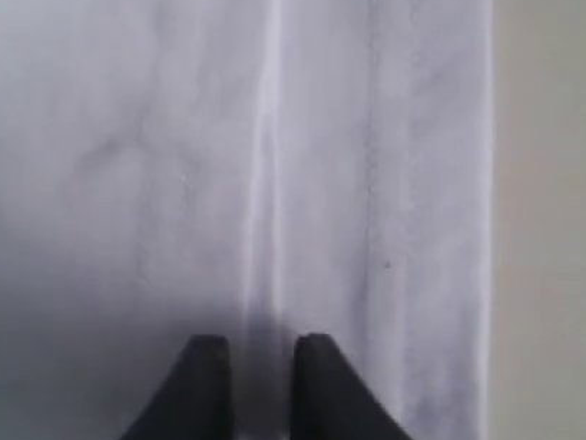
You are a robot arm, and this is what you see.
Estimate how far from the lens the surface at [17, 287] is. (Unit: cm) 12.8
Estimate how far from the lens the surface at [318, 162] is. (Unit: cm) 12.5
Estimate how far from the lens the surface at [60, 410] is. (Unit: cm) 13.0
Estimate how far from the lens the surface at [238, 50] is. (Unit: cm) 12.6
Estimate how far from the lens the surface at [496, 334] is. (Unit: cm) 13.1
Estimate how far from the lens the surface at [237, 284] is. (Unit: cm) 12.4
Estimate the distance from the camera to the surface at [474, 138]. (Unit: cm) 12.9
